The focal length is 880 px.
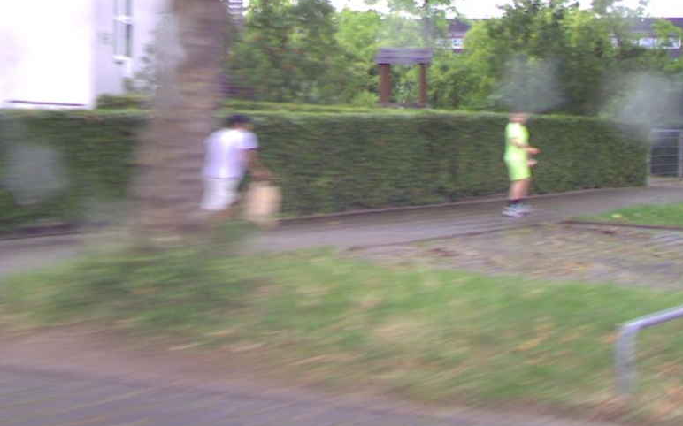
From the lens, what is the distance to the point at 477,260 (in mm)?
9494

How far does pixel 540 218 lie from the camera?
13.0 meters

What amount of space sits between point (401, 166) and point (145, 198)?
26.2 feet

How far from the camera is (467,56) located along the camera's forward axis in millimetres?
33217

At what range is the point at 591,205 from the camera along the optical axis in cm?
1518

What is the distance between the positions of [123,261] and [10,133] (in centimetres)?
372

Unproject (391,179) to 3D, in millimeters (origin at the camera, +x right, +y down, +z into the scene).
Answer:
(757, -510, 13954)

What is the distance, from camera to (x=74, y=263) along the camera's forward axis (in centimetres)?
628

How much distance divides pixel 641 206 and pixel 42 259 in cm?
1001

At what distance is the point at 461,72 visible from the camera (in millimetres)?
33192

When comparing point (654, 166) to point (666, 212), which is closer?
point (666, 212)

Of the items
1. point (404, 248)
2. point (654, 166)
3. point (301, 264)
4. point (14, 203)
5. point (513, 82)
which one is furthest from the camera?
point (654, 166)

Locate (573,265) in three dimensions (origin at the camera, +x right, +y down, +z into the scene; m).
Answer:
(2.39, 0.51, 9.58)

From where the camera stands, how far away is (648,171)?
2427 cm

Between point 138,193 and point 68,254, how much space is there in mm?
798

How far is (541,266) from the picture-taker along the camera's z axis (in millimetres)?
9501

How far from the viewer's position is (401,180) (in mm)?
14112

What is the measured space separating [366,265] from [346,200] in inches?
190

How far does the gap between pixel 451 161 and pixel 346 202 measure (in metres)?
2.56

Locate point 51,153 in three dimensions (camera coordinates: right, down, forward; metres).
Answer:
(-3.27, -0.63, 9.61)

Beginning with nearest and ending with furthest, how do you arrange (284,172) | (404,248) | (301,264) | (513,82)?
(301,264), (404,248), (284,172), (513,82)

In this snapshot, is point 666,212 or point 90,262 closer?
point 90,262

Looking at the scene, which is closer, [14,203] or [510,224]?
[14,203]
